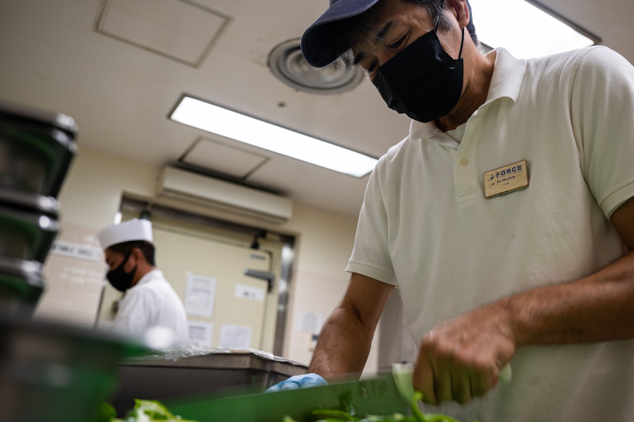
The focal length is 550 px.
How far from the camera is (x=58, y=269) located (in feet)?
14.5

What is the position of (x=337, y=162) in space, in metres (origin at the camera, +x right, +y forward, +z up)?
(0.17, 4.57, 0.40)

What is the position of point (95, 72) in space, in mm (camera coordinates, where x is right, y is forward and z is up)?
(-1411, 3597, 885)

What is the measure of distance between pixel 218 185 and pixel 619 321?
425 cm

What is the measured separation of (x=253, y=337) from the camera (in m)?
5.32

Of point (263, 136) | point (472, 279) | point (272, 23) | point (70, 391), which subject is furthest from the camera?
point (263, 136)

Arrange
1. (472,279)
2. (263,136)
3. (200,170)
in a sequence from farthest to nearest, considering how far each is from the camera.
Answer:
(200,170), (263,136), (472,279)

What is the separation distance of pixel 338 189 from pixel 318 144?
0.97 metres

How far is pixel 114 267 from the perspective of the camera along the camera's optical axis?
13.1 ft

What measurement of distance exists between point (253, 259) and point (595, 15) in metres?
3.73

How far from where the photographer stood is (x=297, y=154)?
4.48 m

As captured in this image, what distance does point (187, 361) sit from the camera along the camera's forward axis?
67.3 inches

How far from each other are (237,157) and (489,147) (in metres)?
3.51

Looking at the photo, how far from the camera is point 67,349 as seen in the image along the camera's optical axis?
36 centimetres

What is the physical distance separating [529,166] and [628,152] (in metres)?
0.22

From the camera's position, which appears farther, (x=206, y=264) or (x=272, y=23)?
(x=206, y=264)

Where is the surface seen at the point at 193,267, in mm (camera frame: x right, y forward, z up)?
(-1141, 5185, -526)

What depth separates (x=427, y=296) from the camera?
4.36 feet

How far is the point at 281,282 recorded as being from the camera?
18.2 ft

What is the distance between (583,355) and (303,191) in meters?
4.31

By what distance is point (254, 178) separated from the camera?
5033 mm

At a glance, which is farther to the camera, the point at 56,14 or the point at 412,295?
the point at 56,14

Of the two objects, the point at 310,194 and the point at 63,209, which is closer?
the point at 63,209
